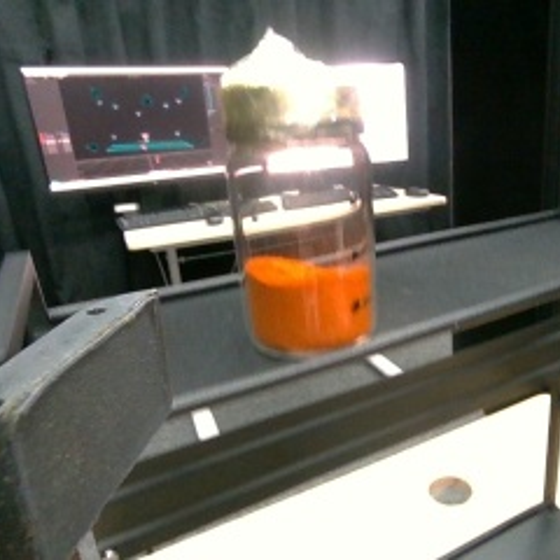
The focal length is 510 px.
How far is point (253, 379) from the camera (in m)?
0.179
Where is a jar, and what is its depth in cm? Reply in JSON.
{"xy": [297, 169], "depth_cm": 18.0}
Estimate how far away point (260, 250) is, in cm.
19.4
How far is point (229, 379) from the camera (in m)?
0.182
